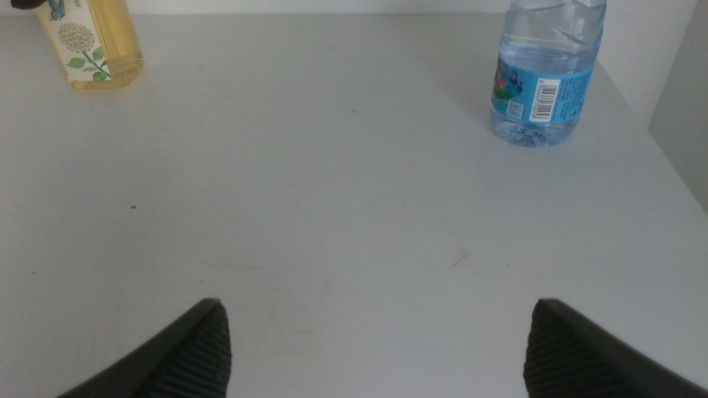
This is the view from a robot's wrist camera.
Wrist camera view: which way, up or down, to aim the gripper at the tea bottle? up
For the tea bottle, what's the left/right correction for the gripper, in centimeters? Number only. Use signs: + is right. -22.0
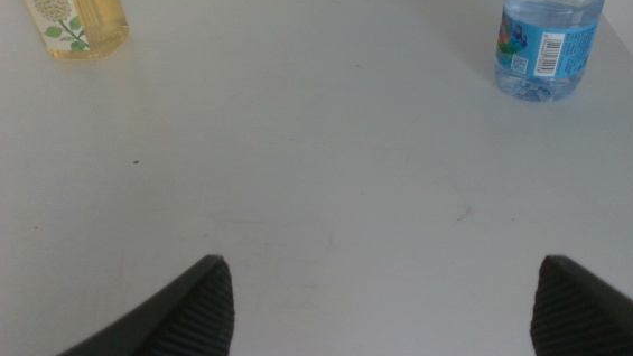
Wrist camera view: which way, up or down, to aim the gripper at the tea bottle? up
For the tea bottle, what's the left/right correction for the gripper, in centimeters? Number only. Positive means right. -23.9
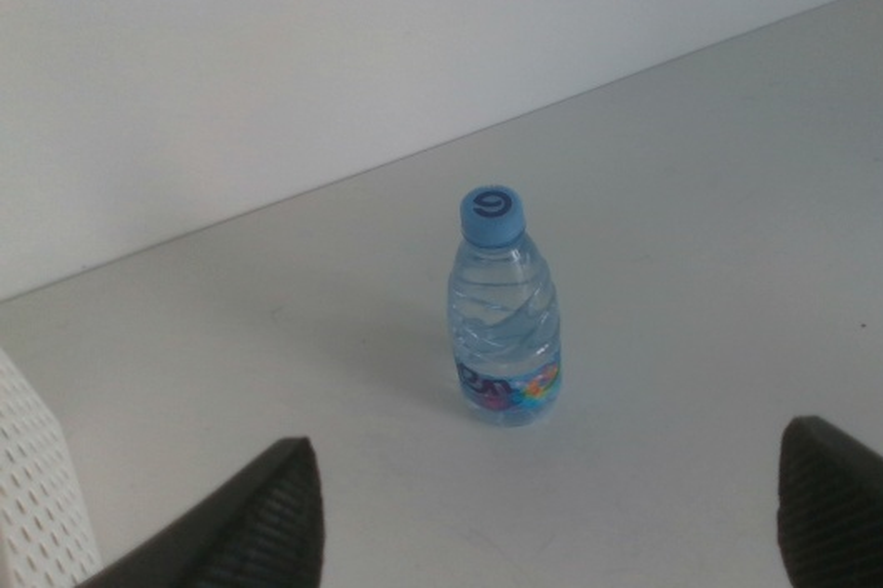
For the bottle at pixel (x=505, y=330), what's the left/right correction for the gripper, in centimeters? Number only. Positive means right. -1.8
